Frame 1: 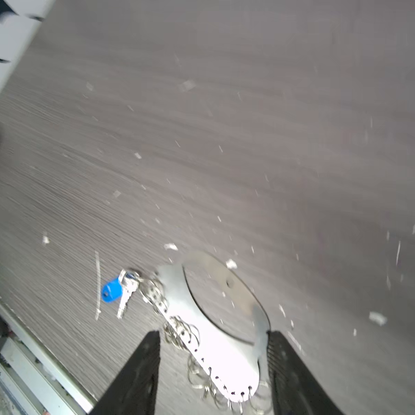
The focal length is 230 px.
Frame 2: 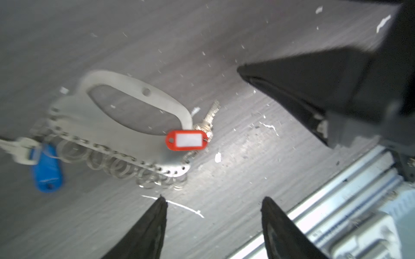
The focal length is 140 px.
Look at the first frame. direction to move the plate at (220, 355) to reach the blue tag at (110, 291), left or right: left
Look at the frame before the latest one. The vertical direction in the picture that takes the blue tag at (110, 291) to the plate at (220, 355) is down.
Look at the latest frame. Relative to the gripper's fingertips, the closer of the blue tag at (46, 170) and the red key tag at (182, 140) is the red key tag.
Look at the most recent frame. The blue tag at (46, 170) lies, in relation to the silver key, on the left side of it in the image.
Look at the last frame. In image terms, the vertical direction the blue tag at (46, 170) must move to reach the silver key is up.
